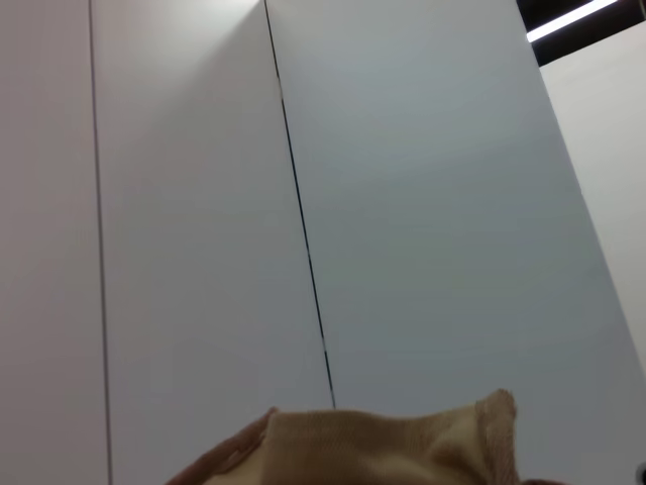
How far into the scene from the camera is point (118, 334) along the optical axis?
0.587m

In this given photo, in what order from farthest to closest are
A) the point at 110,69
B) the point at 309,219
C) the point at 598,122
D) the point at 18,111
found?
the point at 598,122 > the point at 309,219 > the point at 110,69 > the point at 18,111

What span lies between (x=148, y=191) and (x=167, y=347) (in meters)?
0.176

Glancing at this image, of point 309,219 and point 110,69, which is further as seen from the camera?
point 309,219

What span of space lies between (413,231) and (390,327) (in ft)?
0.458

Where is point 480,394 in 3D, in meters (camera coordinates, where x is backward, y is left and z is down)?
(-0.762, -0.203, 0.184)

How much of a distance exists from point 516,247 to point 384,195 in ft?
0.699

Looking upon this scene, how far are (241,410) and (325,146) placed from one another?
0.468 m

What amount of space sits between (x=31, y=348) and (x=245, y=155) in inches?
18.07

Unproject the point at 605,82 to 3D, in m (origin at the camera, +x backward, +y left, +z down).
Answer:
(-2.382, -1.107, -0.625)

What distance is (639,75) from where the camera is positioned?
7.532ft

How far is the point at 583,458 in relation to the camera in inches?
27.02

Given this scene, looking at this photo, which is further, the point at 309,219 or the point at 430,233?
the point at 309,219

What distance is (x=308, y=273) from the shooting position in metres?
0.935

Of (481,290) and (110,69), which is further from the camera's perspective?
(481,290)

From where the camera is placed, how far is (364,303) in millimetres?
884

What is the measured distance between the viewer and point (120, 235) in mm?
629

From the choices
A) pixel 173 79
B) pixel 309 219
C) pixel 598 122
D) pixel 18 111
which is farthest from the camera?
pixel 598 122

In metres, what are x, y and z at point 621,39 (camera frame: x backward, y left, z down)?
(-2.398, -1.178, -0.794)

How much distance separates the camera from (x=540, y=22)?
136.64 inches

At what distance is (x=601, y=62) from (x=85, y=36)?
2.269m

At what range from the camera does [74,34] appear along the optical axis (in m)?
0.664

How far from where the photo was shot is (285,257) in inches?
35.14
